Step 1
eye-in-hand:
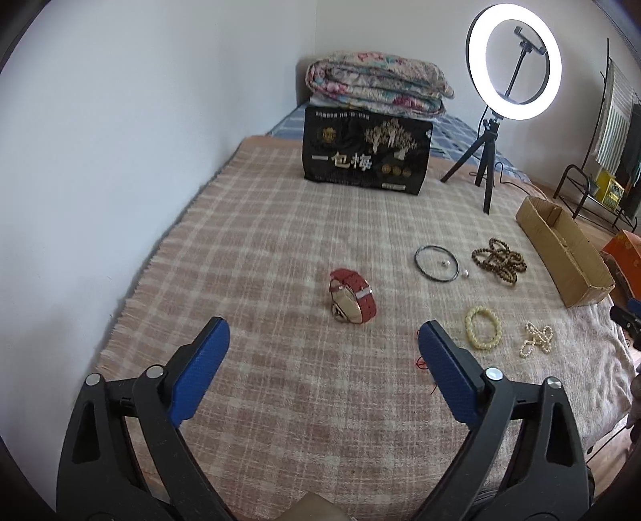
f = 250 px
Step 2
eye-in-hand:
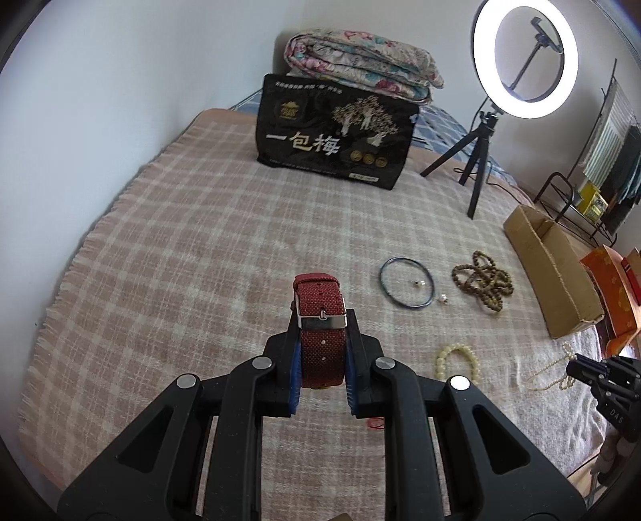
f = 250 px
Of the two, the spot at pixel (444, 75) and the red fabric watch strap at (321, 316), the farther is the spot at pixel (444, 75).
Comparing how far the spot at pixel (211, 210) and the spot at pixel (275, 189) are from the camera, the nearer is the spot at pixel (211, 210).
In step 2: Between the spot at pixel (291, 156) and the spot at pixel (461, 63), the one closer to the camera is the spot at pixel (291, 156).
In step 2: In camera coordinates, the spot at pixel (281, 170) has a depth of 14.7 inches.
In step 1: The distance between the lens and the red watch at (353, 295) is 9.2 inches.
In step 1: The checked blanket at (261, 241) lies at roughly 13.5 inches from the camera.
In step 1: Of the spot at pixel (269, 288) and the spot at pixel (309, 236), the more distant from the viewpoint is the spot at pixel (309, 236).
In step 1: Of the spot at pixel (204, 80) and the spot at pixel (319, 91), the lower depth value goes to the spot at pixel (204, 80).
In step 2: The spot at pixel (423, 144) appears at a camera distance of 25.2 inches.
